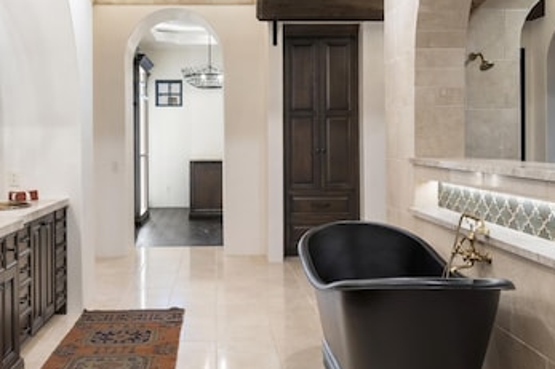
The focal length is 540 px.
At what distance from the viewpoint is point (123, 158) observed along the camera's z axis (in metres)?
5.97

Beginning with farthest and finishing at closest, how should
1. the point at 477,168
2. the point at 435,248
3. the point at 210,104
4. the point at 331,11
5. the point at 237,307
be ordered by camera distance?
the point at 210,104
the point at 331,11
the point at 237,307
the point at 435,248
the point at 477,168

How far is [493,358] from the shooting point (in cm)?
295

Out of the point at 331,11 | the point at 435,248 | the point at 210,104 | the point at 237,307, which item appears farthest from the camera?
the point at 210,104

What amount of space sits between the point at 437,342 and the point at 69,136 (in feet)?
9.65

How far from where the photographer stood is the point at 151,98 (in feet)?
32.8

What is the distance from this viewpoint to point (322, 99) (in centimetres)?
609

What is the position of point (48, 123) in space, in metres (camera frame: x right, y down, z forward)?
(-1.75, -0.47, 3.94)

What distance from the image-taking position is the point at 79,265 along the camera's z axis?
162 inches

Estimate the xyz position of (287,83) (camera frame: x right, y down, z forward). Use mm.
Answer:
(97, -1148, 6025)

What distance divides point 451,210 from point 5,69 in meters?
3.32

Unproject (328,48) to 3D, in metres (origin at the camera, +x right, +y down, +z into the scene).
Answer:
(0.57, -1.55, 6.03)

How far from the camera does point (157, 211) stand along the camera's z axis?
395 inches

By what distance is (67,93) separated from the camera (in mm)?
3927

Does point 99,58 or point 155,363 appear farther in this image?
point 99,58

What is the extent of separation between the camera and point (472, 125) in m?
5.00

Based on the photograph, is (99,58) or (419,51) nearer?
(419,51)

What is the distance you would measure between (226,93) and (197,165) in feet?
11.2

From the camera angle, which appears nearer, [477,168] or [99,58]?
[477,168]

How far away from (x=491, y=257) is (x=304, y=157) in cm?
342

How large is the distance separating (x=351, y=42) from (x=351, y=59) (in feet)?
0.66

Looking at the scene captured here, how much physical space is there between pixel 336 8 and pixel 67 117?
3.07 m

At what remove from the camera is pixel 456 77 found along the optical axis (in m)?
3.77
